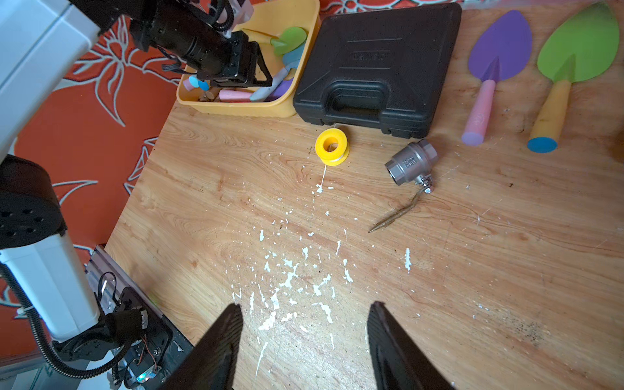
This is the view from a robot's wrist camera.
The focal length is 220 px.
### To get the handle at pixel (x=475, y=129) out of the picture by the shortest sideways route, do I slide it right or left?
Right

### Starting your eye at the yellow tape roll in the image and moving it to the handle, does your gaze move right or left?
Right

### If you push the yellow tape roll sideways from its left side, as seen from the camera, does it move away from the gripper or toward the gripper?
Away from the gripper

